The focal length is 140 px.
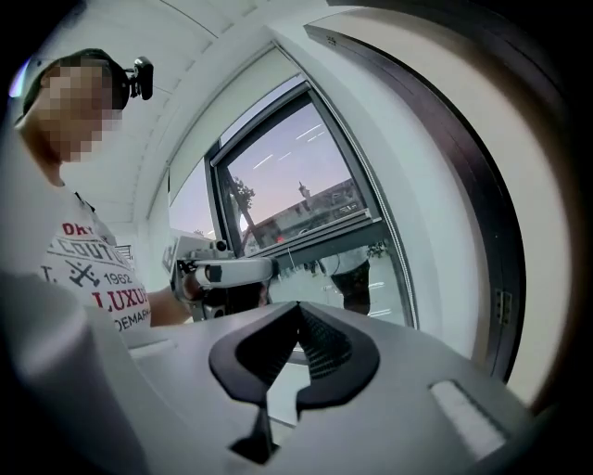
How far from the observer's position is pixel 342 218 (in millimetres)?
549

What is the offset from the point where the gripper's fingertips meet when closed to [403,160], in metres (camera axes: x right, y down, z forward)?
(0.201, -0.193, 0.105)

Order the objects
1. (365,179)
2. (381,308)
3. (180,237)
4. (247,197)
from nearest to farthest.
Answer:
(180,237), (365,179), (381,308), (247,197)

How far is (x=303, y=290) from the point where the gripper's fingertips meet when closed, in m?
0.712

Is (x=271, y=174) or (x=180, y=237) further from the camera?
(x=271, y=174)

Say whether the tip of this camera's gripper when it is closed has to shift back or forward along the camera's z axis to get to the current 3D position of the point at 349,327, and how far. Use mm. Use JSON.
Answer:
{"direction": "back", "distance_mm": 41}

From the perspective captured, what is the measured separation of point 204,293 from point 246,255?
0.676 metres

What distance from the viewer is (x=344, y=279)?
668 millimetres

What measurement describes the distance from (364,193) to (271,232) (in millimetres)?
483

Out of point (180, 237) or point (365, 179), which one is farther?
point (365, 179)

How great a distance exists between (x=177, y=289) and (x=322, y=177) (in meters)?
0.613

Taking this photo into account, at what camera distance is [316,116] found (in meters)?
0.570

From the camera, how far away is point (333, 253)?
57.5cm

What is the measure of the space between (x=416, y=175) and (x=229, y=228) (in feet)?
2.978

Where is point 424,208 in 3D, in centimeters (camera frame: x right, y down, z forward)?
(22.5, -4.8, 20.3)

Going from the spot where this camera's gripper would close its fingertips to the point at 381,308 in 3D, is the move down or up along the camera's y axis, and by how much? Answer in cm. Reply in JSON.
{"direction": "down", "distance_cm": 32.3}

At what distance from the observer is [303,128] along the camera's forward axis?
23.81 inches

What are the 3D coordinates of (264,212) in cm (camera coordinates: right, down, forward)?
(-19.4, -11.9, 73.4)

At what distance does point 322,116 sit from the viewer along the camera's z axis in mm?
524

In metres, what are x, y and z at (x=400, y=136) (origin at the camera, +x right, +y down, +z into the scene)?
(0.196, -0.193, 0.206)

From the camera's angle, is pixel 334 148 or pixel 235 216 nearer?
pixel 334 148

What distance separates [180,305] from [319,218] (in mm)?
555

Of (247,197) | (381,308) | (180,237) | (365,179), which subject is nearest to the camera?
(180,237)

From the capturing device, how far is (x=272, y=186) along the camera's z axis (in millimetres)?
700

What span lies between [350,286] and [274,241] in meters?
0.450

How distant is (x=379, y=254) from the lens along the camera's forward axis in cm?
60.0

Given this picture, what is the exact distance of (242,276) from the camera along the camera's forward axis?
13.7 cm
